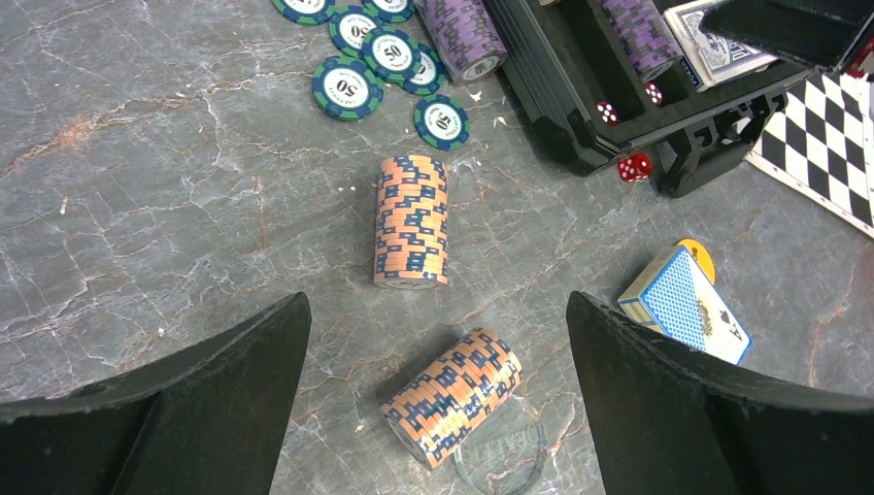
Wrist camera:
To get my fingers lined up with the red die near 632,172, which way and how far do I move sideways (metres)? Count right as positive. 0.150
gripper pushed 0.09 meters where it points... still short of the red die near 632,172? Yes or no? Yes
